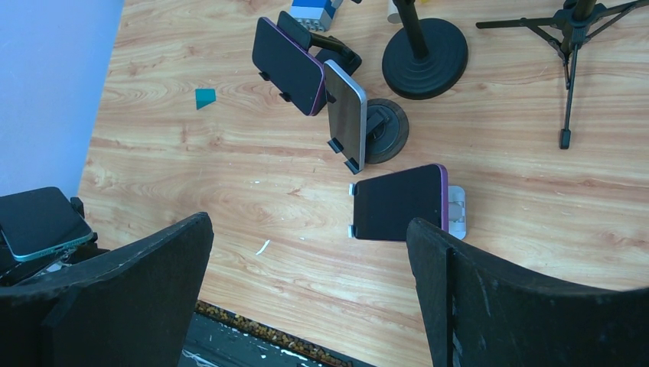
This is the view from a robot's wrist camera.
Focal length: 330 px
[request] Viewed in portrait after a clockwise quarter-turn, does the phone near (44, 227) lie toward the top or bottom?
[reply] Top
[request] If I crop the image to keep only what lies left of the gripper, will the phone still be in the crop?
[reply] Yes
